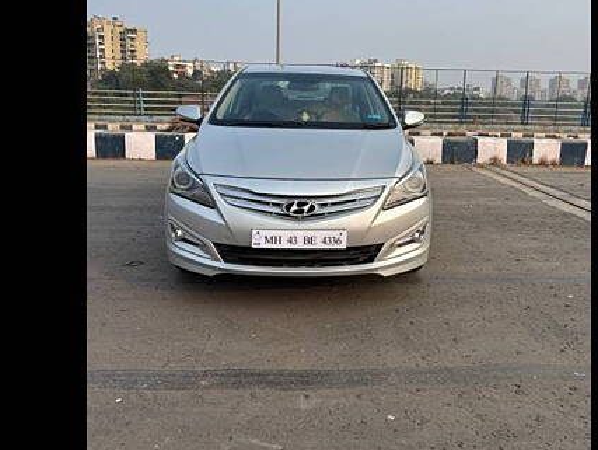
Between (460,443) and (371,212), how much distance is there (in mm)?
1356

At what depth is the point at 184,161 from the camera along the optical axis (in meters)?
3.54

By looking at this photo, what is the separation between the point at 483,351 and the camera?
9.50ft

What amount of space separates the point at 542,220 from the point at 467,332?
129 inches

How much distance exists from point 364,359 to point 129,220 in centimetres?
356

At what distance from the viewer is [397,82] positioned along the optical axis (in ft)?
66.6

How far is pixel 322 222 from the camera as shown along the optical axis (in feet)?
10.0

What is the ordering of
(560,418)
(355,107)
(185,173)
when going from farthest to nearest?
(355,107), (185,173), (560,418)

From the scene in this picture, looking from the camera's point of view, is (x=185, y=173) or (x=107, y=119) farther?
(x=107, y=119)

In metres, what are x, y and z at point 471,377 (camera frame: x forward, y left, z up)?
(2.64, -0.84, -0.74)

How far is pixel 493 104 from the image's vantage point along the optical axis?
20.6 m

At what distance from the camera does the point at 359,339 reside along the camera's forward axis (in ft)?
9.86

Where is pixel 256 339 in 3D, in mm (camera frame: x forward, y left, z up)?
(3029, 227, -625)

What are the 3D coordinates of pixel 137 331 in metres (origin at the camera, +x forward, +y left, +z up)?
(3.18, 0.91, -0.60)

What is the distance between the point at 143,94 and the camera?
18.8 meters

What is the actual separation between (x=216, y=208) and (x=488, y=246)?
2748 millimetres

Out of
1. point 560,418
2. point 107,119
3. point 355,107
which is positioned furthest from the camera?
point 107,119

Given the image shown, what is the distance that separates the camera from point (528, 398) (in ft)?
8.07

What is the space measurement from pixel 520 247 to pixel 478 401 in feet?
8.91

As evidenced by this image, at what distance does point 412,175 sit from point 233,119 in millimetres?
1505

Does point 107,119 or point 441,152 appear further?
point 107,119

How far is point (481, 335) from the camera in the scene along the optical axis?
10.1 ft
